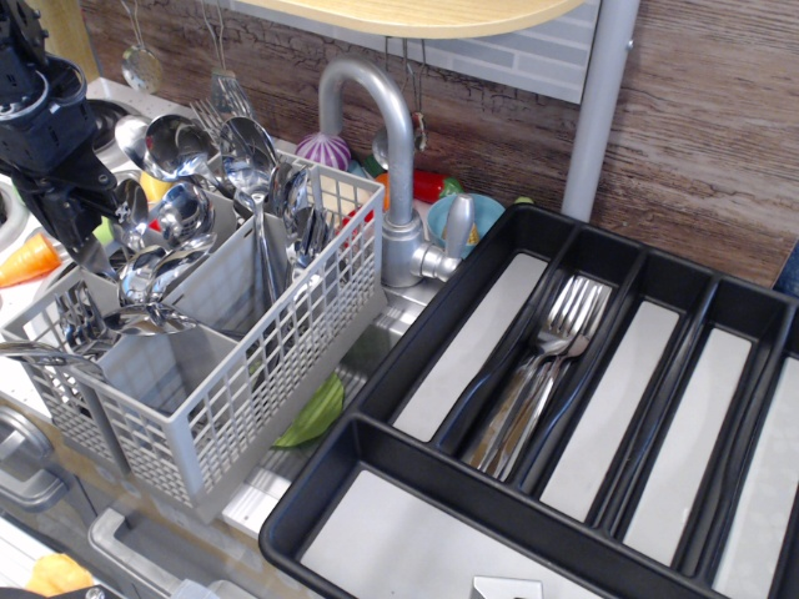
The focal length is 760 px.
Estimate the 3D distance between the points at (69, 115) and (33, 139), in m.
0.027
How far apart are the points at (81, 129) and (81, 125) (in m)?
0.002
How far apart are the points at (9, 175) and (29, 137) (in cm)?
5.2
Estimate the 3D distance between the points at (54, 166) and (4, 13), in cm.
8.3
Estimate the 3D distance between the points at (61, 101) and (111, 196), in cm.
5.6
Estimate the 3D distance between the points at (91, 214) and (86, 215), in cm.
0.4
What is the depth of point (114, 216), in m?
0.436
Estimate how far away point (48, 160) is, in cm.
42.1
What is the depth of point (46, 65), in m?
0.412
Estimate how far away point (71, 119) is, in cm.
42.6
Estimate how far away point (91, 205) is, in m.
0.439
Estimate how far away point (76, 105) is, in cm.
42.5
